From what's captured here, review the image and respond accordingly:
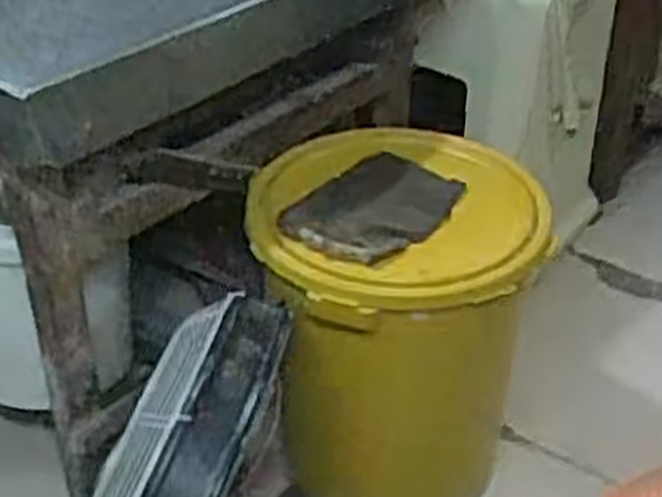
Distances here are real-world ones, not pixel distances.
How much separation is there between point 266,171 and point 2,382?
0.561 m

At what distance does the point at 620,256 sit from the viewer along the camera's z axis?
2412 mm

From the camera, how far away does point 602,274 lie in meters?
2.189

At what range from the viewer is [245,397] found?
3.934 feet

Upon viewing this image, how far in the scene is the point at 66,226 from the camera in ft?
4.812

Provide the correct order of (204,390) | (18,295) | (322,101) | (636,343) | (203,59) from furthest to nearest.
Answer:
(636,343)
(322,101)
(18,295)
(203,59)
(204,390)

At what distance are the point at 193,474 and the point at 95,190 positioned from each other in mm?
479

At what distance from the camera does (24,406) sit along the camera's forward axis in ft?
5.721

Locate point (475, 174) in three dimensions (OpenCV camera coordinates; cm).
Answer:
(21.3, -11.0, 152.3)

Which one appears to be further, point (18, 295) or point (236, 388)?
point (18, 295)

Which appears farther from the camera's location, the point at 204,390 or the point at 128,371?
the point at 128,371

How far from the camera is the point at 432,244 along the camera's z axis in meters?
1.420

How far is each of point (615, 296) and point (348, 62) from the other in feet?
2.595

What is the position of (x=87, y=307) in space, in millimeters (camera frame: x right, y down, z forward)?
(-355, 87, 1562)

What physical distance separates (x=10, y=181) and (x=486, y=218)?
0.634 meters

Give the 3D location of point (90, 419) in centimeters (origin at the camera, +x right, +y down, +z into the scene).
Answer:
(-36.8, 26.2, 163.4)

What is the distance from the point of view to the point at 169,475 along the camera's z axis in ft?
3.685

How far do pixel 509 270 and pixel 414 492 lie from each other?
0.561 meters

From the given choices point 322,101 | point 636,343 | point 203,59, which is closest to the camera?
point 203,59

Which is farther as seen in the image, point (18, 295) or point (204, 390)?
point (18, 295)

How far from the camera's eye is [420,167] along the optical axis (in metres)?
1.624

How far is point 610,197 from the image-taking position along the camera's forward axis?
234.6 cm

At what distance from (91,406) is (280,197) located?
43.0 centimetres
